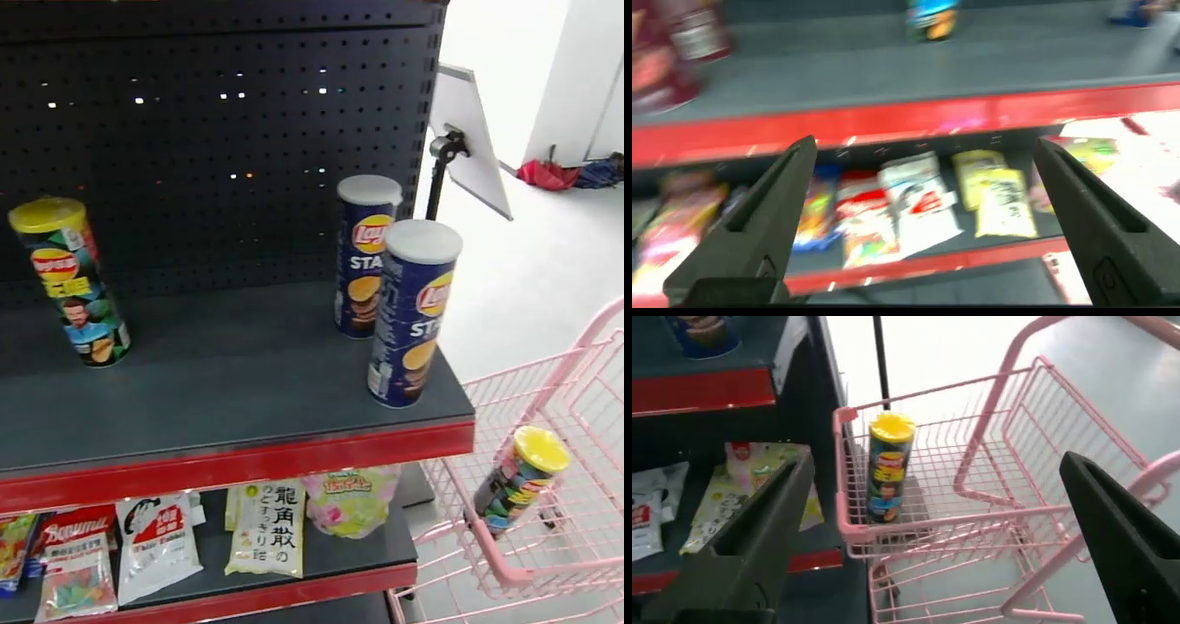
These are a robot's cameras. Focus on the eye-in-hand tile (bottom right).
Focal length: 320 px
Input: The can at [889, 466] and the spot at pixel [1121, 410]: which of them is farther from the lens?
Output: spot at pixel [1121, 410]
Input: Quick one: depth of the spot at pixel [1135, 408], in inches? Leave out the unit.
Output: 81.6
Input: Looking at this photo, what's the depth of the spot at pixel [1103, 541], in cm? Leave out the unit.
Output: 9.5
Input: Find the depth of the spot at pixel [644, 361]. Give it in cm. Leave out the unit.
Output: 38.4
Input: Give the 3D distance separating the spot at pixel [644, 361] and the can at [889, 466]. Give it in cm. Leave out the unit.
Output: 32.6
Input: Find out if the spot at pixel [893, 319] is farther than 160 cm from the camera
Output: Yes.
